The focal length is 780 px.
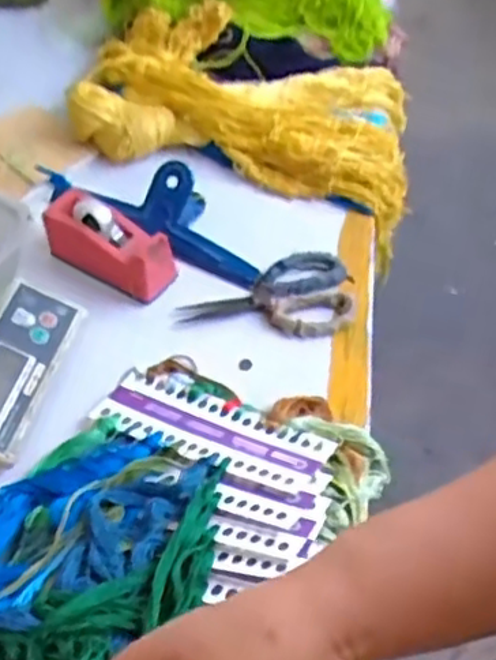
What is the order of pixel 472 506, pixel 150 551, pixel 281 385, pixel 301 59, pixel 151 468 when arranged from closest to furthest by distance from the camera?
pixel 472 506 < pixel 150 551 < pixel 151 468 < pixel 281 385 < pixel 301 59

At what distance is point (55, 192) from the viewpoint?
1051 millimetres

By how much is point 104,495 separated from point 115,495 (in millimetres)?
10

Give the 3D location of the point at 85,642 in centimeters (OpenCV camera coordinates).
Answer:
(-12.2, 23.5, 58.0)

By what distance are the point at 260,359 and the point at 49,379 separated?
8.78 inches

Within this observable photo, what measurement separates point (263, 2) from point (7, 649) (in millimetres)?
961

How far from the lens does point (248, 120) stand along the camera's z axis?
104.3 centimetres

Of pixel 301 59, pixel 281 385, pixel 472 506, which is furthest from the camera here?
pixel 301 59

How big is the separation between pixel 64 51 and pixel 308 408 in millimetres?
803

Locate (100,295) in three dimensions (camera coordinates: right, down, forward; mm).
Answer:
(-167, -38, 900)

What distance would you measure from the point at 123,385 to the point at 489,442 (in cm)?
105.2

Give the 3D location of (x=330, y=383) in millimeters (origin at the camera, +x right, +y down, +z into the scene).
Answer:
(90, 59, 847)

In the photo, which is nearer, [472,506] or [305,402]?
[472,506]

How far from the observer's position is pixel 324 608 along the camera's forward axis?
306mm

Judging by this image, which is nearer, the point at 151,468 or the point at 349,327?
the point at 151,468

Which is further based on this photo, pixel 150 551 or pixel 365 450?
pixel 365 450

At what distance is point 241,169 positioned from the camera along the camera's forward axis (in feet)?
3.459

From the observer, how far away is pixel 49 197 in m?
1.041

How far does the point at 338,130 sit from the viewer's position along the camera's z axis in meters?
1.062

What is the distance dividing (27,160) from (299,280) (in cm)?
42.4

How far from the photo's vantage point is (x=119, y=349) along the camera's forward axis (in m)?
0.849

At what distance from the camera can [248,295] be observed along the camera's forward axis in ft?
2.992

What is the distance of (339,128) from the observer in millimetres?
1062
